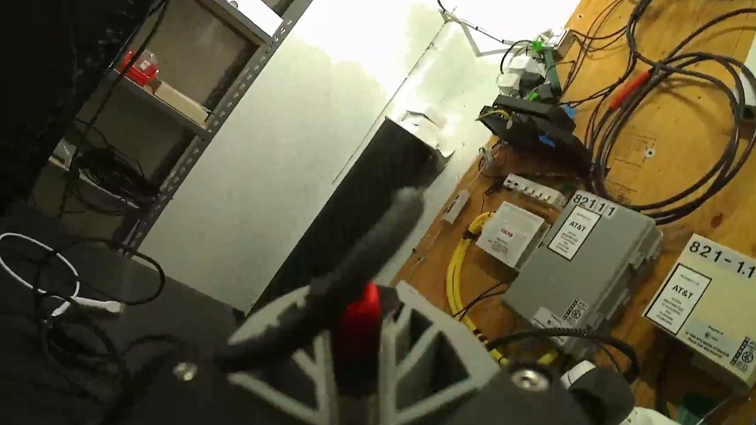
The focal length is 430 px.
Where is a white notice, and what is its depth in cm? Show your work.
Location: (581, 221)
Opposite edges: (558, 254), (588, 210)
Apparent size = sqrt((588 - 558)^2 + (254 - 210)^2) = 53 px
Actual size: about 13.6 cm
Distance from the camera = focal length * actual size / apparent size = 430 * 13.6 / 53 = 110.3 cm
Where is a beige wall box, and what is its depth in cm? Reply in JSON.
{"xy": [723, 304], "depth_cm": 73.9}
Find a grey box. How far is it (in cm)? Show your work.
Location: (596, 252)
Opposite edges: (541, 239), (629, 297)
Apparent size = sqrt((629 - 541)^2 + (297 - 239)^2) = 105 px
Actual size: about 24.9 cm
Distance from the camera = focal length * actual size / apparent size = 430 * 24.9 / 105 = 102.0 cm
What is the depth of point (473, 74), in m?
1.99
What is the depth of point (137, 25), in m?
0.66
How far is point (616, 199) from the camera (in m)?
1.17
